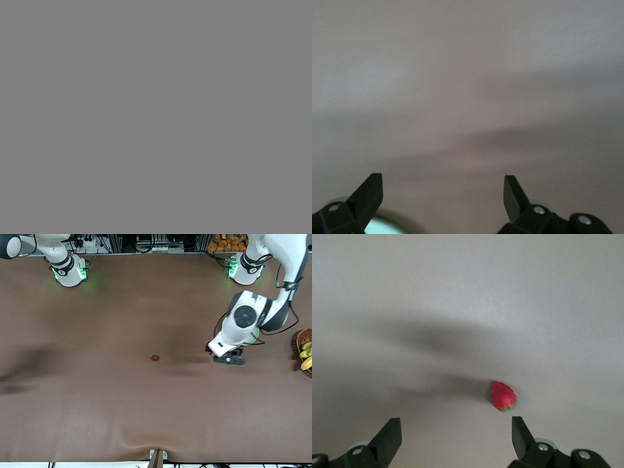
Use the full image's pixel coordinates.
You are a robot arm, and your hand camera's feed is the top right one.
Input: Robot, how far up or down in your own frame do you need to shift to line up with the plate at (382, 226)?
Output: Estimate: 4.7 inches down.
Input: Left/right offset of the plate at (382, 226) with respect to the end effector?
Output: Around 3.8 inches left.
Input: How far should I advance the hand so its fingertips are level with the plate at (382, 226)?
Output: 4.8 inches in the pointing direction.
